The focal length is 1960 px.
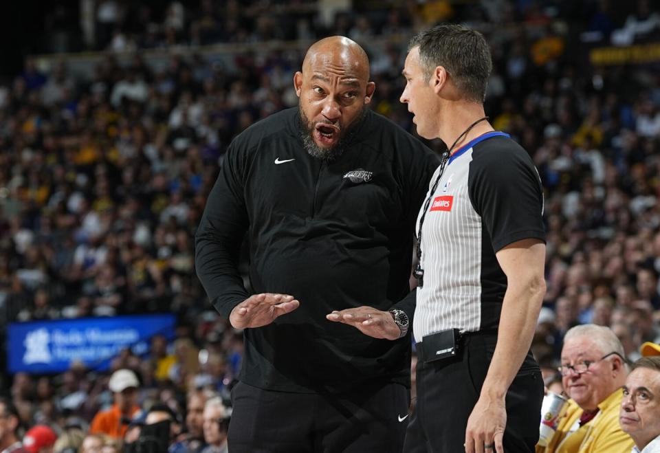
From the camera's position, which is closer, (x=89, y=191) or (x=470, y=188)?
(x=470, y=188)

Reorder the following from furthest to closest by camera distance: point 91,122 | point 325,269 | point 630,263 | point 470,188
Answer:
point 91,122 > point 630,263 > point 325,269 > point 470,188

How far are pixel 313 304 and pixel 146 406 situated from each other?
12.1 metres

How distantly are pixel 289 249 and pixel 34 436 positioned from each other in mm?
10091

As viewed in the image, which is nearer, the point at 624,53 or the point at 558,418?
the point at 558,418

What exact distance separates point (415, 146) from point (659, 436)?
1.74 metres

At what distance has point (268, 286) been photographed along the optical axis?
6871 mm

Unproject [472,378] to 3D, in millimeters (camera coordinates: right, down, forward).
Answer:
(404, 430, 5555)

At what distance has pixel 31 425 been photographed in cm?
2078

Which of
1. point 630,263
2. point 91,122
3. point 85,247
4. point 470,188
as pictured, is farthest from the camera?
point 91,122

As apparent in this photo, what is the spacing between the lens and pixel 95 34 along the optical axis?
4287 centimetres

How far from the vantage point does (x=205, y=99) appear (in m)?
37.6

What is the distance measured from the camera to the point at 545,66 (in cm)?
3375

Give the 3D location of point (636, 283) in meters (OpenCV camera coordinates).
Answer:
(3.31, 0.62, 21.19)

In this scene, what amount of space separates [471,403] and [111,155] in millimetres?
31307

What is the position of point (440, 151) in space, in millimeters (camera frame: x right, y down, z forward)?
(1707, -1159, 30375)

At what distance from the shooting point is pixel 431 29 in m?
5.97

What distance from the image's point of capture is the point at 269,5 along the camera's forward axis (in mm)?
41875

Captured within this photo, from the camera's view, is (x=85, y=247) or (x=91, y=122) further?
(x=91, y=122)

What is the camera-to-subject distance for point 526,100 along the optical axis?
3272 centimetres

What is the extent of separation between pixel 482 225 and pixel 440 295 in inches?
10.1

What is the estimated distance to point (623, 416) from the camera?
26.3 feet

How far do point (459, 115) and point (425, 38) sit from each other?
263 mm
